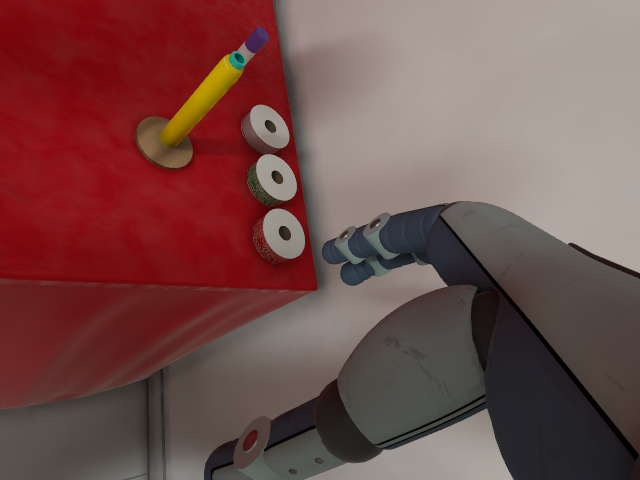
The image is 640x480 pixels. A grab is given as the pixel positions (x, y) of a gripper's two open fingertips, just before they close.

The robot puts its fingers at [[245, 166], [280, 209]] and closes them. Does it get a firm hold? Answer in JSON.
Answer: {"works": true}

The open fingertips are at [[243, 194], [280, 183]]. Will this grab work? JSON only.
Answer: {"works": false, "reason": "finger_hits_object"}

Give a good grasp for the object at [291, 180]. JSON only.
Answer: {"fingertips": [[246, 172], [288, 201]]}

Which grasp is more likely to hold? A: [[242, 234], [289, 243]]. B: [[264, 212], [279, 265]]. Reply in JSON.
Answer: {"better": "B", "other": "finger_hits_object"}

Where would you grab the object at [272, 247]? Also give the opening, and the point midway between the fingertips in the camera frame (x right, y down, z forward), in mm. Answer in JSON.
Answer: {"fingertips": [[266, 212], [287, 263]], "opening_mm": 90, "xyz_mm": [-70, -3, 642]}

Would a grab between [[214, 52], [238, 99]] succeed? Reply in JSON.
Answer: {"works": true}

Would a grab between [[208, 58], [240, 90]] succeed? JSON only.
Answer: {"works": true}

